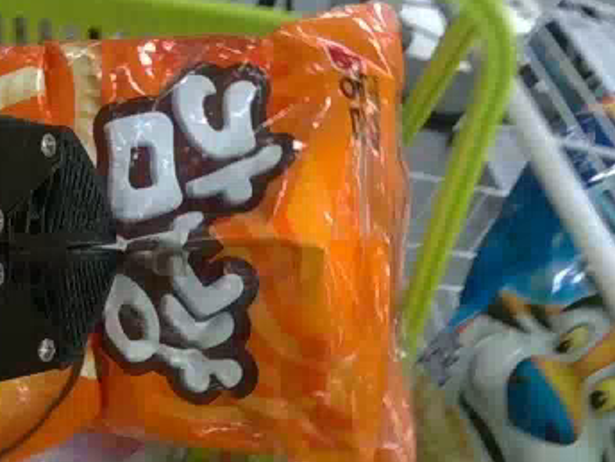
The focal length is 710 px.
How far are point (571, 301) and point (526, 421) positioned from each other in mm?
75

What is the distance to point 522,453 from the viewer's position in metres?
0.398

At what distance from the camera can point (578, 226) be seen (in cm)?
24.0

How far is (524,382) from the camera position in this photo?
409 millimetres

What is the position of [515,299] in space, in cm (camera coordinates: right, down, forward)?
(13.0, 4.3, 43.2)

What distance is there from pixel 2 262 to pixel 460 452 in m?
0.361

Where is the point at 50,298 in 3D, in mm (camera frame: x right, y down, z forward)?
(-53, 14, 149)

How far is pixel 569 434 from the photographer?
381mm

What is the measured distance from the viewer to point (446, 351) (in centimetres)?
46.9

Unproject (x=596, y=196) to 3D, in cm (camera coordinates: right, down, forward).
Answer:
(16.8, -2.0, 40.2)

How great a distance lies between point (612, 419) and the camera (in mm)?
366

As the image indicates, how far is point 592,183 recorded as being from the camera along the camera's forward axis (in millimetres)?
405

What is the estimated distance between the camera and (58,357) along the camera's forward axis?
15.1 cm

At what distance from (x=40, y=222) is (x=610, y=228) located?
33.7 cm

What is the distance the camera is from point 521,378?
1.349 ft
